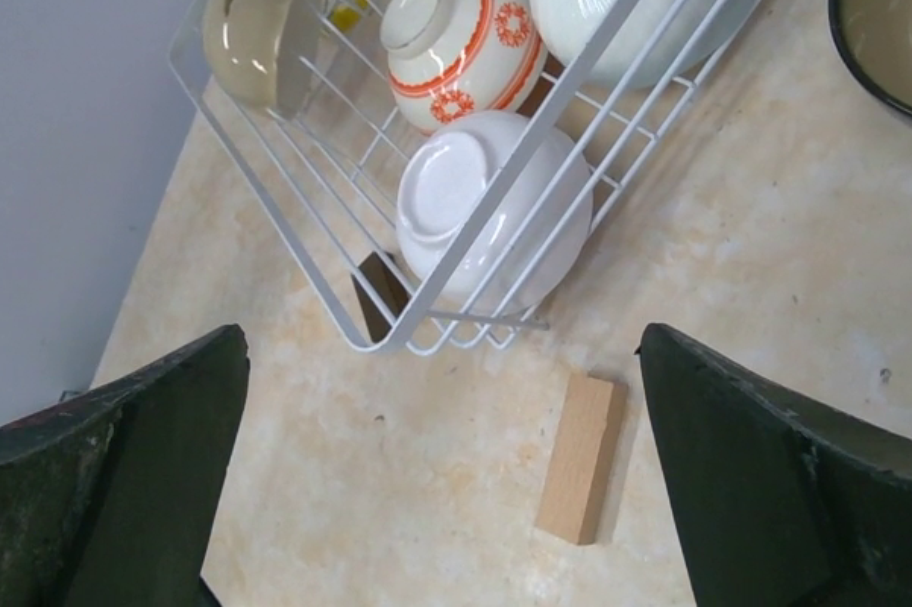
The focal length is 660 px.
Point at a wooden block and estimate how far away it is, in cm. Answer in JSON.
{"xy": [592, 413], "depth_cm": 30.8}
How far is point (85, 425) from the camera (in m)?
0.087
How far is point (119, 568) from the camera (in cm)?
9.1
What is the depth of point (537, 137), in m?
0.247
